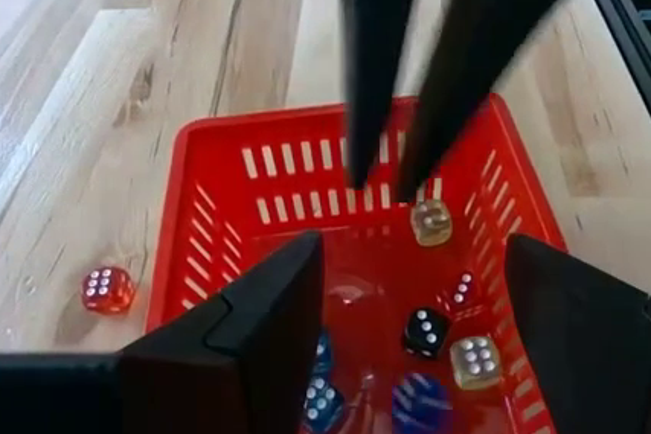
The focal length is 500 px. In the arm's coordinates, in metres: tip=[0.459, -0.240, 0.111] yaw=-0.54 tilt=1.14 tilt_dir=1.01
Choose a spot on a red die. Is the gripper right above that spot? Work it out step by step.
Red die: pixel (105, 290)
Spot straight below the gripper: (393, 391)
Gap right in the image ≈ -0.105 m
Gap up in the image ≈ 0.036 m
Image right, in the arm's axes = (cos(yaw), sin(yaw)) = (cos(-0.54), sin(-0.54)) = (0.858, -0.514)
Image up, in the arm's axes = (-sin(yaw), cos(yaw)) = (0.514, 0.858)
Move = gap right · image right + gap up · image up = -0.105 · (0.858, -0.514) + 0.036 · (0.514, 0.858) = (-0.072, 0.085) m
New position = tip + move = (0.459, -0.240) + (-0.072, 0.085) = (0.387, -0.155) m
Length of the move = √((-0.072)² + 0.085²) = 0.111 m
Lined up (within 0.02 m)? 0.111 ≥ 0.02, so no
